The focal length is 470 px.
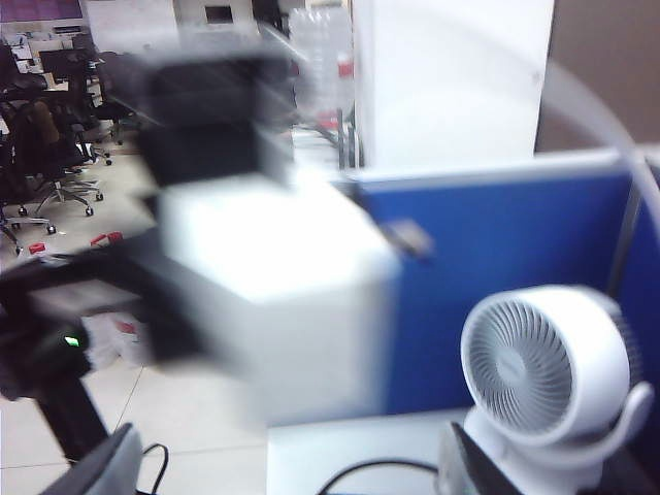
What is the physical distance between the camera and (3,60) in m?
3.64

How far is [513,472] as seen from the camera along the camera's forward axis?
0.69 m

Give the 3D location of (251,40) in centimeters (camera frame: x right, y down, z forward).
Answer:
(-3.5, -8.4, 19.4)

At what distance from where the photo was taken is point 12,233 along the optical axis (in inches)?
117.81

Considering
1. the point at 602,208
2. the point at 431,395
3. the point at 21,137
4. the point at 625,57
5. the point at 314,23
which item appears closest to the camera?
the point at 602,208

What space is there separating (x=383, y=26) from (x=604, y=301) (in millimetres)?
1169

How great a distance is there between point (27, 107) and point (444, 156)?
117.51 inches

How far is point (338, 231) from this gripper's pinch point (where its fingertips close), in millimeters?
66

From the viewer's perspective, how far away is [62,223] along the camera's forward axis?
10.098ft

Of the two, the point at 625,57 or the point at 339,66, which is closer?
the point at 625,57

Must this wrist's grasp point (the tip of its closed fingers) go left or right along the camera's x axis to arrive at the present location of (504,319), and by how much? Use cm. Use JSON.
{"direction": "right", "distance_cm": 23.0}

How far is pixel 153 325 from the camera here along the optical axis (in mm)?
191

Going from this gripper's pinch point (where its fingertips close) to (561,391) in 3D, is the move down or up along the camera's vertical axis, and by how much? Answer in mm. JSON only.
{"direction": "down", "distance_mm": 137}

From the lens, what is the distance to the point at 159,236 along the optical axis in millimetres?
192

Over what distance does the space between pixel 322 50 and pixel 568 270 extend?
1411 mm

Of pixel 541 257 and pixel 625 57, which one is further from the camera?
pixel 625 57

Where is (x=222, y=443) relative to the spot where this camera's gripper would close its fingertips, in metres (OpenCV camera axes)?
(-0.357, 0.599, 1.419)

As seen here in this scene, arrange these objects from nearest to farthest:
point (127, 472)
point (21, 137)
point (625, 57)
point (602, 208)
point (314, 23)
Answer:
point (127, 472) < point (602, 208) < point (625, 57) < point (314, 23) < point (21, 137)

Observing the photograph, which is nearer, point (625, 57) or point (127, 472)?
point (127, 472)

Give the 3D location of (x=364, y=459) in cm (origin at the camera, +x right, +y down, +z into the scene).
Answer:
(4.6, 34.6, 76.4)

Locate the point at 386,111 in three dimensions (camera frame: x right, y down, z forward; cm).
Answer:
(17.0, -45.2, 158.3)

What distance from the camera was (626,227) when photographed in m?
0.69

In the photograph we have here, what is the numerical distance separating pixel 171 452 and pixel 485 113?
1.50 m

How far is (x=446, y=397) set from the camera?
81.2 cm

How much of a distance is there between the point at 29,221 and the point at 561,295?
132.98 inches

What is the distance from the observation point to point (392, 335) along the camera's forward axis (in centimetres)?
73.8

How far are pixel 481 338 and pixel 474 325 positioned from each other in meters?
0.02
